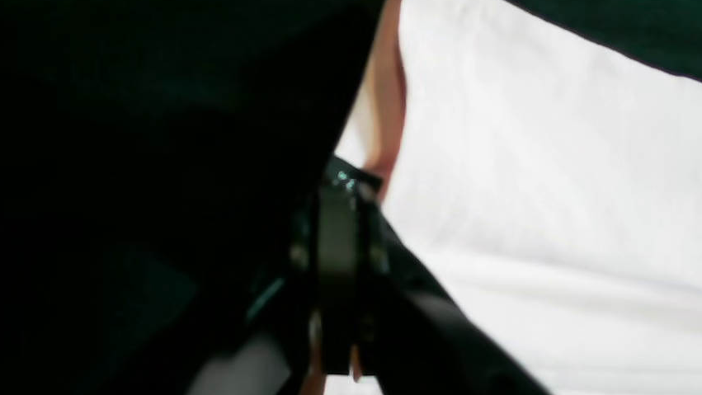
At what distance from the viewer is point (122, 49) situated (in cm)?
14.9

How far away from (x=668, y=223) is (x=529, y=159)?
6.3 centimetres

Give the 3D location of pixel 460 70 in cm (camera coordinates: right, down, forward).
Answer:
(3.8, -4.4, 16.4)

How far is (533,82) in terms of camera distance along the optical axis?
16.8 cm

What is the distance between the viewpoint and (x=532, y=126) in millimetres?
169

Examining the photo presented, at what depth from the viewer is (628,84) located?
17.4cm

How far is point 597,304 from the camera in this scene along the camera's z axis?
0.572 ft

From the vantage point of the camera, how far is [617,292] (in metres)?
0.175

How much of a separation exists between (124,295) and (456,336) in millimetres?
128

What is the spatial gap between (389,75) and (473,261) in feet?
0.239

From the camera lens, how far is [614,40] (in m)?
0.174

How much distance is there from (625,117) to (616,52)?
24 mm

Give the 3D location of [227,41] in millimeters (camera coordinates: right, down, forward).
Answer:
(-42, -52, 154)

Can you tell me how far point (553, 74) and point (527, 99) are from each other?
0.043 feet

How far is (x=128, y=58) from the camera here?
0.149 metres

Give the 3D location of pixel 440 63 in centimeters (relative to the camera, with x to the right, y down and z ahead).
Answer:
(3.1, -4.6, 16.3)

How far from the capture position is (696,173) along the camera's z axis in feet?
0.585

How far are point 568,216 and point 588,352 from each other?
0.056 metres
